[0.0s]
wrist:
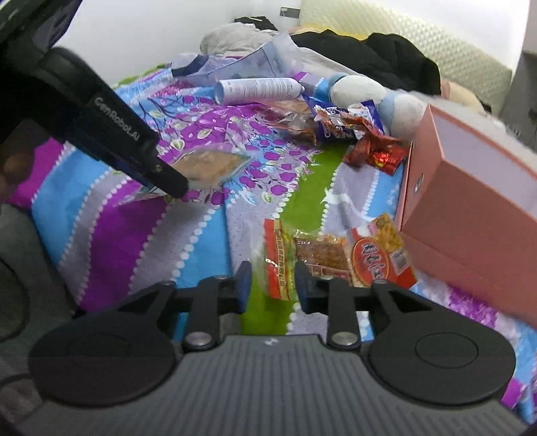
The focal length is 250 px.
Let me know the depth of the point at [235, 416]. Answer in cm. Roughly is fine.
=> 3
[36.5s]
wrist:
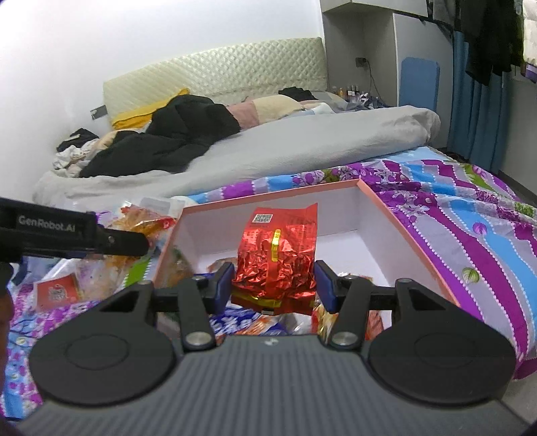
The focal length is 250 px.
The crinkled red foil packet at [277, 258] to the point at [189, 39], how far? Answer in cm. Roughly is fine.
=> 204
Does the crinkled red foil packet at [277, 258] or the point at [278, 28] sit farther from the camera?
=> point at [278, 28]
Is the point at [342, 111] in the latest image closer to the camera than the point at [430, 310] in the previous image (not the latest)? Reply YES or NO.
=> NO
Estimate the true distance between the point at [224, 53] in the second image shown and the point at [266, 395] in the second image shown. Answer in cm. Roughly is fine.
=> 200
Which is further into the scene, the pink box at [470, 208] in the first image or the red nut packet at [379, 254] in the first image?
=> red nut packet
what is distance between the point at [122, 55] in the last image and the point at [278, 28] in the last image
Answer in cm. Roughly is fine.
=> 128
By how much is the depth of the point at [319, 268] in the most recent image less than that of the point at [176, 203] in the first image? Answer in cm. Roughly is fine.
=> 12
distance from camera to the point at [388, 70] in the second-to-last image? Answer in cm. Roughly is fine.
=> 74
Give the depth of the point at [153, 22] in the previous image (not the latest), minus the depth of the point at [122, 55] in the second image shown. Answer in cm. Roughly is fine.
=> -48
